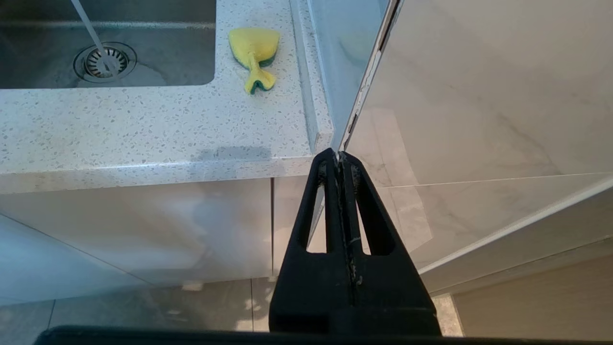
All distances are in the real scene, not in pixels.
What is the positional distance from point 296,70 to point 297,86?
2.4 cm

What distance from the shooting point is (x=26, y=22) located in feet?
2.192

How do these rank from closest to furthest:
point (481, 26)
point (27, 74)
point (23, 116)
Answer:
point (481, 26)
point (23, 116)
point (27, 74)

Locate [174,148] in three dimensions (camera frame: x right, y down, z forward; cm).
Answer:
(-12.5, -2.4, 28.9)

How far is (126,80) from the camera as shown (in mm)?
636

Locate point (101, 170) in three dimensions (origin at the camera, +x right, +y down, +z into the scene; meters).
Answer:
(-0.185, -0.003, 0.276)

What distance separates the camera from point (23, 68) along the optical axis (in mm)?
626

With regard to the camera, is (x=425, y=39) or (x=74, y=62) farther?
(x=74, y=62)

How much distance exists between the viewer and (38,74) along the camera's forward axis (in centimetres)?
62.1

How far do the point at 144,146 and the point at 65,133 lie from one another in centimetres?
7.8

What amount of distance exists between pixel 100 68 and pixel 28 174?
1.555ft

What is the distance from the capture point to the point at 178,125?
0.990 feet

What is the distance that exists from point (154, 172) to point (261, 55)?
165 millimetres

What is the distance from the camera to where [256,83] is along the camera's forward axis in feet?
1.068

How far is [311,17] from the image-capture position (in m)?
0.337

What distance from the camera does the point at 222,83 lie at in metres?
0.329

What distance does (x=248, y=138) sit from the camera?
0.299 m

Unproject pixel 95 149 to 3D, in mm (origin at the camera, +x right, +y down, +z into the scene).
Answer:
(-197, -23, 284)

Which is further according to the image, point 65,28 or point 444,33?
point 65,28

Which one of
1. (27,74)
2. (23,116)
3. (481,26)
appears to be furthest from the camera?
(27,74)

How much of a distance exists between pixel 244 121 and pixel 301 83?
0.253 ft

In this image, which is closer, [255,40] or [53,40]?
[255,40]

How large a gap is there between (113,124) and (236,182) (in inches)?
5.14
